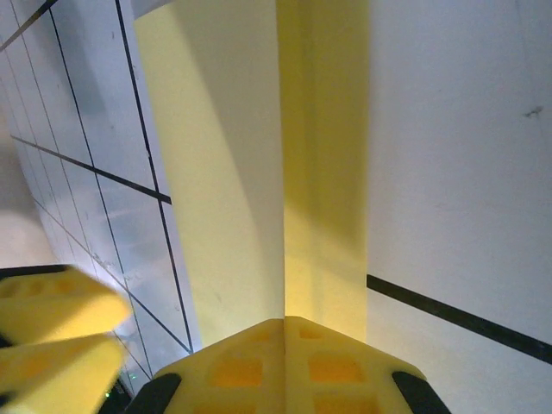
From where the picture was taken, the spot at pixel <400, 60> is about 6.2 cm away.
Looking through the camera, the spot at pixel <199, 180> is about 12.8 cm away.
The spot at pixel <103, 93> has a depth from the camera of 17.7 cm.
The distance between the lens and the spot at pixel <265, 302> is 12.1 cm.
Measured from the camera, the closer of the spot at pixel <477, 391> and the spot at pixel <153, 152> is the spot at pixel <477, 391>.
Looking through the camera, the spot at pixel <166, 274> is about 19.1 cm away.
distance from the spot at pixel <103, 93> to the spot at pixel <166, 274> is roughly 10.2 cm
